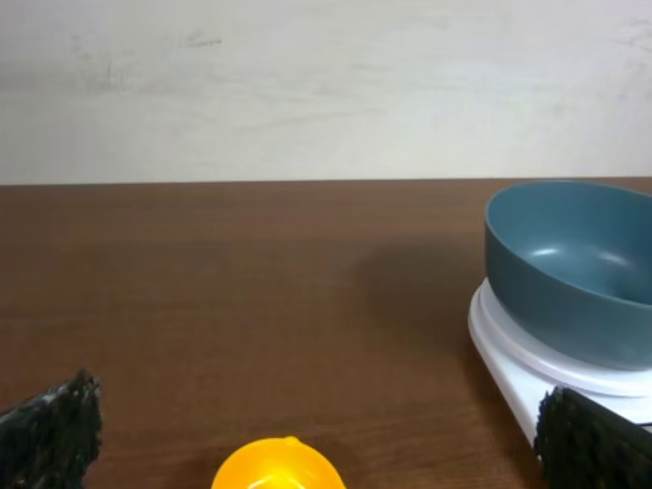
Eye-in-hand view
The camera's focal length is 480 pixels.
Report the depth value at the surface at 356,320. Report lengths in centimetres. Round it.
38
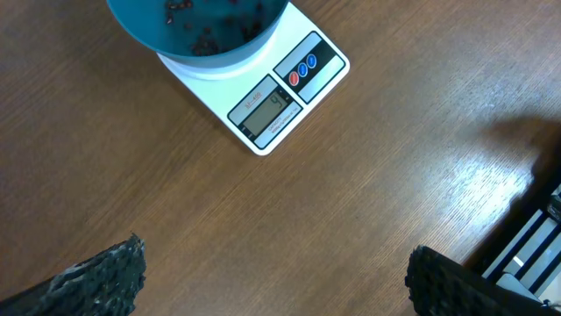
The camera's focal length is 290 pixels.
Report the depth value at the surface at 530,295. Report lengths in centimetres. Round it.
30
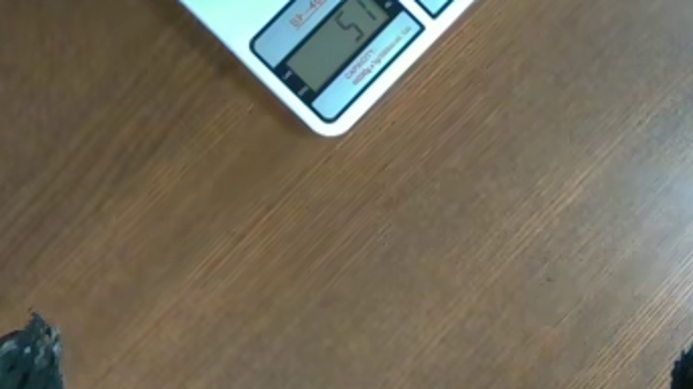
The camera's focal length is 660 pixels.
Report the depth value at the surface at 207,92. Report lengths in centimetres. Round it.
33
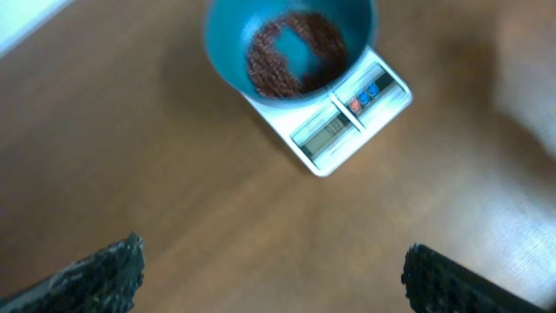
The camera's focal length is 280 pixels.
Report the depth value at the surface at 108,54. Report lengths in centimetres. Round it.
42
